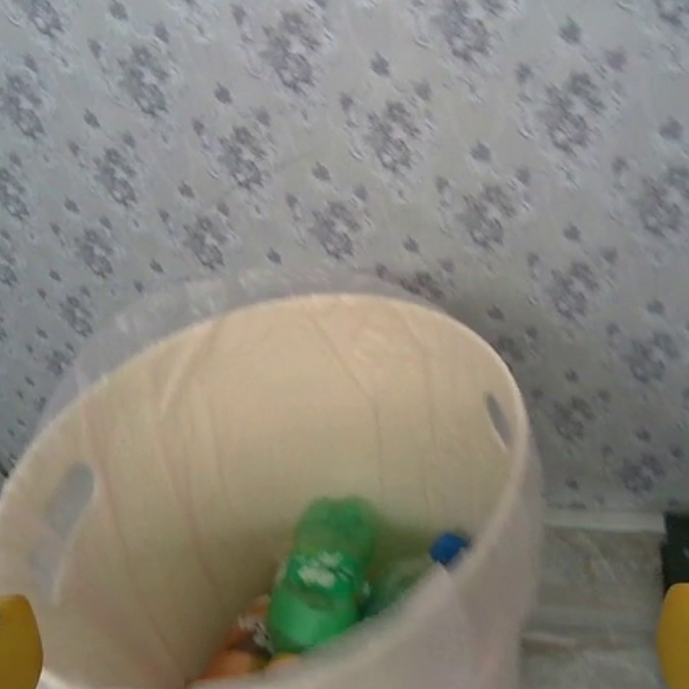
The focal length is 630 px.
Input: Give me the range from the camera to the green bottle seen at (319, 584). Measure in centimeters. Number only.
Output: 41.7
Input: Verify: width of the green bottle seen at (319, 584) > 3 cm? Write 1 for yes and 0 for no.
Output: 1
